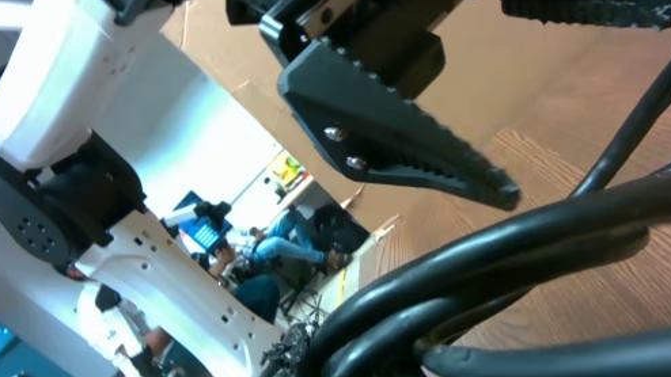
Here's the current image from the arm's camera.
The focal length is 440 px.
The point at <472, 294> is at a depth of 6.1 cm.
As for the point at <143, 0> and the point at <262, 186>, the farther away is the point at <262, 186>.
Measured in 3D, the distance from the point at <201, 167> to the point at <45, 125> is 388.8 cm.
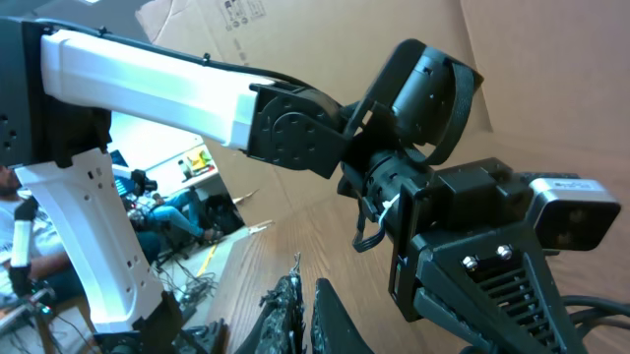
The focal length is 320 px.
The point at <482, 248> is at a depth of 16.7 cm.
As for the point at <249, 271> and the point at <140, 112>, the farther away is the point at <249, 271>.
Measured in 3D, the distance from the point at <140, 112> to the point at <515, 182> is 27.3 cm.
